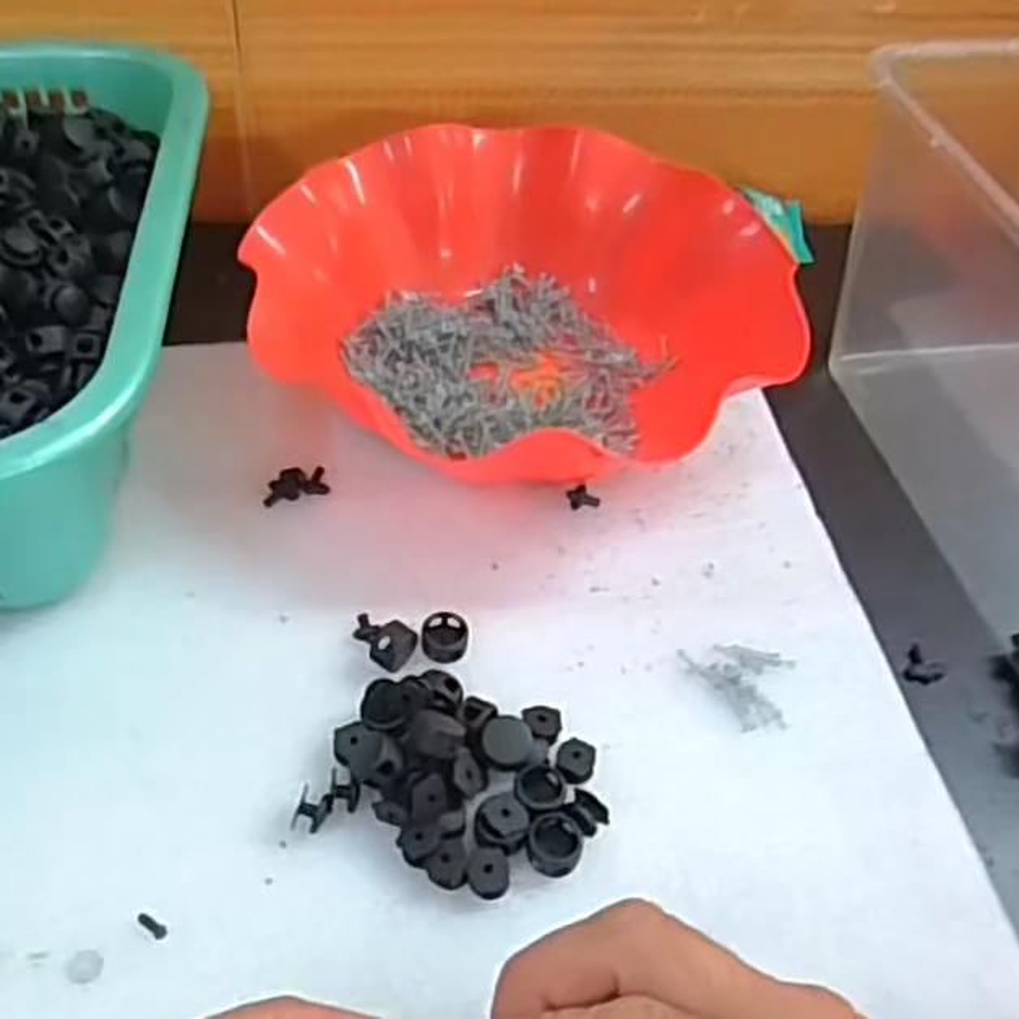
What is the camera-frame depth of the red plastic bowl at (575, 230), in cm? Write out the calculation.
Opposite edges: (249, 304), (809, 319)
Real span across the view ≈ 25.5 cm
Span in the image = √((809 - 249)² + (319 - 304)²) = 560 px
Focal length ≈ 1050 px
Distance from the camera = focal length · real span / span in the image = 1050 · 25.5 / 560 = 47.8 cm
